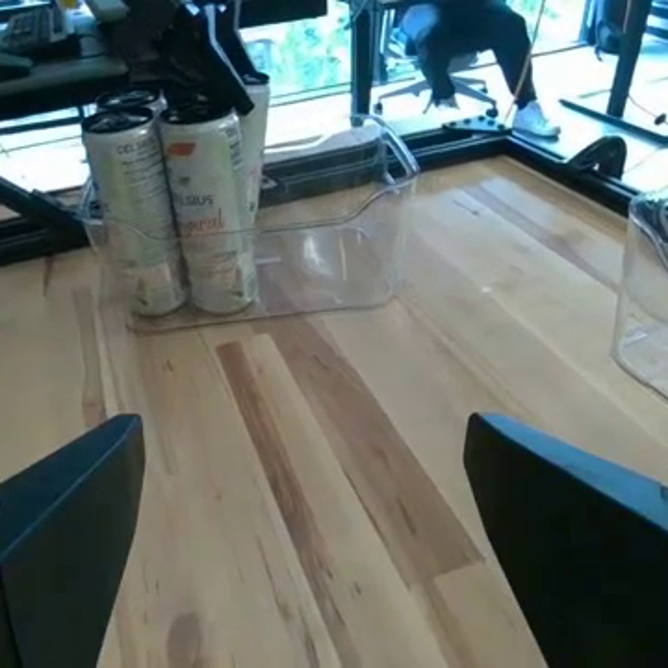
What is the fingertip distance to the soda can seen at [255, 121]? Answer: 15.3 inches.
